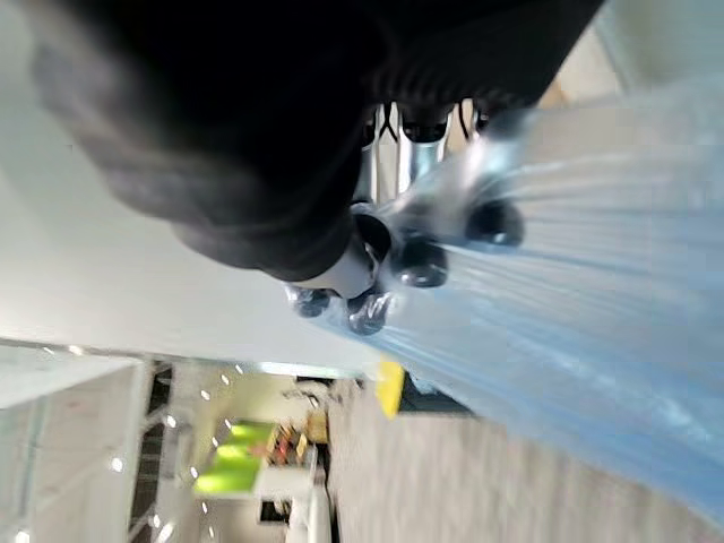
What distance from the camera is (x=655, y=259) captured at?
179 mm

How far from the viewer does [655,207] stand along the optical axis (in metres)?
0.189

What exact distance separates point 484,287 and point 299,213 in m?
0.101

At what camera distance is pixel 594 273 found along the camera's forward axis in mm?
179

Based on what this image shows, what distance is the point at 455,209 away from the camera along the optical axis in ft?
0.368

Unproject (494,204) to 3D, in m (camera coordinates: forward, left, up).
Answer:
(0.143, -0.059, 0.033)

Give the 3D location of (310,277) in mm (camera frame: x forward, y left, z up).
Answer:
(85, 8, 2)

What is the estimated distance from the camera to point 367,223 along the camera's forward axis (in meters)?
0.110

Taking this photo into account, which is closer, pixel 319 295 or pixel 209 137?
pixel 209 137

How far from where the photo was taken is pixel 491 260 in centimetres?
12.8

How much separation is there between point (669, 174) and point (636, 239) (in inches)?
2.24

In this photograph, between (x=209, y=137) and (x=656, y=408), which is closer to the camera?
(x=209, y=137)

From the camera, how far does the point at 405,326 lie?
0.136m

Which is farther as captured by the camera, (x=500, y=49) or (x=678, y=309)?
(x=678, y=309)

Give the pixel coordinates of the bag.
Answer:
[587,306]

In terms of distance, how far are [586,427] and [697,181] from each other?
146 mm

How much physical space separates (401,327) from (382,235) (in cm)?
4.3

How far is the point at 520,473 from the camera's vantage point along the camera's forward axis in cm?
104.7
